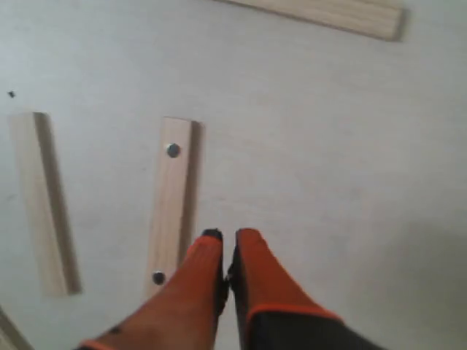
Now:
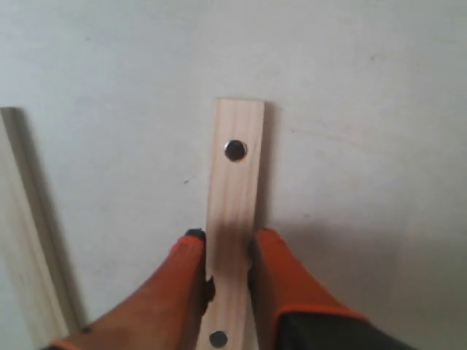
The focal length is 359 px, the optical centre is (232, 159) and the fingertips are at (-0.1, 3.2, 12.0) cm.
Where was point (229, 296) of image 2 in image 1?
[166, 246]
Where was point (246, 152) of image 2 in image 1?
[180, 152]
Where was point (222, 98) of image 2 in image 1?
[166, 116]
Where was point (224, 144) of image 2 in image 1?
[166, 146]
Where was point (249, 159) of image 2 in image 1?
[181, 157]
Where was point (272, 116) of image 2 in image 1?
[198, 129]
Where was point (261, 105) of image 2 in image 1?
[190, 123]
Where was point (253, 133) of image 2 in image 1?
[185, 140]
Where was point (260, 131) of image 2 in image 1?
[189, 140]
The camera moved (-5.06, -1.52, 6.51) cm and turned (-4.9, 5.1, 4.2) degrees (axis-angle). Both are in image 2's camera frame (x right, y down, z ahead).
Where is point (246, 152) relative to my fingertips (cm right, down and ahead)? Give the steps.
In image 1: (180, 152)
Lens distortion: small
Corrected for the turn = (180, 152) rotated by (4.9, -5.1, -4.2) degrees = (145, 126)
Disparity in x = 145 - 246 = -101 px
Pixels from centre = 145 - 232 = -87 px
Depth = (focal length * move right - pixels from centre * move ahead) / disparity = (359 * (-5.06) - (-87) * 6.51) / (-101) = (-1816.54 - (-566.37)) / (-101) = -1250.17 / (-101) = 12.4 cm
Right of the camera = (x - centre x) * depth / focal length = (246 - 232) * 12.4 / 359 = 0.5 cm
Down from the camera = (y - centre y) * depth / focal length = (152 - 159) * 12.4 / 359 = -0.2 cm
Offset = (right, down, depth) - fingertips = (0.5, -0.2, 12.4) - (-0.1, 3.2, 12.0) = (0.6, -3.4, 0.4) cm
Is that point where the fingertips would close? no
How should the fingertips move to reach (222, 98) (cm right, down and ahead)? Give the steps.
In image 1: (166, 116)
Lens distortion: small
Corrected for the turn = (166, 116) rotated by (4.9, -5.1, -4.2) degrees = (127, 90)
Disparity in x = 127 - 222 = -95 px
Pixels from centre = 127 - 232 = -105 px
Depth = (focal length * move right - pixels from centre * move ahead) / disparity = (359 * (-5.06) - (-105) * 6.51) / (-95) = (-1816.54 - (-683.55)) / (-95) = -1132.99 / (-95) = 11.9 cm
Right of the camera = (x - centre x) * depth / focal length = (222 - 232) * 11.9 / 359 = -0.3 cm
Down from the camera = (y - centre y) * depth / focal length = (98 - 159) * 11.9 / 359 = -2.0 cm
Offset = (right, down, depth) - fingertips = (-0.3, -2.0, 11.9) - (-0.1, 3.2, 12.0) = (-0.2, -5.2, -0.1) cm
Is that point where the fingertips would close? no
